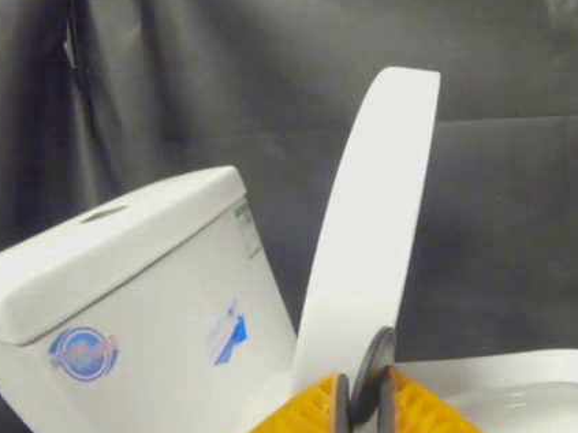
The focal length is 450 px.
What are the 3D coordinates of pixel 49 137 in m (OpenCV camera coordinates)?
(-0.382, -0.138, 0.627)

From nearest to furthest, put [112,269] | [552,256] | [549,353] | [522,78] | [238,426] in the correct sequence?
[112,269] < [238,426] < [549,353] < [522,78] < [552,256]

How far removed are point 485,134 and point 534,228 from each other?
0.652 feet

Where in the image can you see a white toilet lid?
[372,213]

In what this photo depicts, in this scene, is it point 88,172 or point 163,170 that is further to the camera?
point 163,170

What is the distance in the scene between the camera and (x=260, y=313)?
509mm

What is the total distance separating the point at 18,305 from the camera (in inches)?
8.63

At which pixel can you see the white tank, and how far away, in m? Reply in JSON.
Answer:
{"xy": [119, 316], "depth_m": 0.291}

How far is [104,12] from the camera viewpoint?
666 mm

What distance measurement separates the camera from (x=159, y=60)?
74.4cm

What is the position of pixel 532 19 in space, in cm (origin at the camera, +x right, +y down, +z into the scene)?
(35.3, -34.4, 54.0)

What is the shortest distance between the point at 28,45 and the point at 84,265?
53.6 cm

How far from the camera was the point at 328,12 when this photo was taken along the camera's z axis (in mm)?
652

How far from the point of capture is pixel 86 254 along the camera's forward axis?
0.270m

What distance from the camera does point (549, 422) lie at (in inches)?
16.18

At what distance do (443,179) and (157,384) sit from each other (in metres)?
0.555

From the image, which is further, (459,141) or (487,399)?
(459,141)

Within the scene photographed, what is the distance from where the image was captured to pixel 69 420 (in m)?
0.244

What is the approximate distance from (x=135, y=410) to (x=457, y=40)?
2.197ft
